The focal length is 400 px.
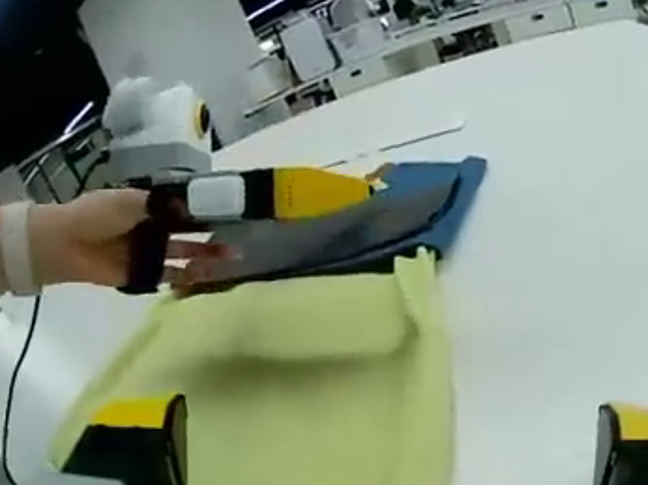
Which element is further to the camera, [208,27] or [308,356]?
[208,27]

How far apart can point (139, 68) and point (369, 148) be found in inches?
119.78

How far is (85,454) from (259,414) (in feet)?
0.513

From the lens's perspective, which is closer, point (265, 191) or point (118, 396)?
point (265, 191)

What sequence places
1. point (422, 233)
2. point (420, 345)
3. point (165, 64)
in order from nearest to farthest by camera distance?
point (420, 345) → point (422, 233) → point (165, 64)

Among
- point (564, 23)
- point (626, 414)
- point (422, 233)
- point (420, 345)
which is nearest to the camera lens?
point (626, 414)

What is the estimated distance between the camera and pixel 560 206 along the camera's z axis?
0.244m

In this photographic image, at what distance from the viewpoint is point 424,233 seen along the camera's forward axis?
278mm

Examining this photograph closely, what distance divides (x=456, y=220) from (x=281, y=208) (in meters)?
0.136

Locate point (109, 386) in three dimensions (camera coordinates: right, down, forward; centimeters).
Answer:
(-21.0, 13.8, 32.4)

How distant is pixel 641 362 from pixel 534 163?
9.01 inches

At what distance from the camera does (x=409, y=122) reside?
1.946 ft

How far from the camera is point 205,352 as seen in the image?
30.2 centimetres

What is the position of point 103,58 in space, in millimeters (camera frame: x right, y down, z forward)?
(-2009, -1548, 2838)

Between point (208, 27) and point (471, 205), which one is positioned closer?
point (471, 205)

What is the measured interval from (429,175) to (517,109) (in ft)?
0.617

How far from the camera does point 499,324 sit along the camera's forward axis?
19.2 centimetres

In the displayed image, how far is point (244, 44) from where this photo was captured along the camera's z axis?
3.174 metres

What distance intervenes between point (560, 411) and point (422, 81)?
0.872 meters

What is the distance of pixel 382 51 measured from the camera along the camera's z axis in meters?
2.203

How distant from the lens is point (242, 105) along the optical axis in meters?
2.985

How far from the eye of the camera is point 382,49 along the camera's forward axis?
2279 millimetres

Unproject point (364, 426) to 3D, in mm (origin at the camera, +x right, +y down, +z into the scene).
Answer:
(17, 91, 180)
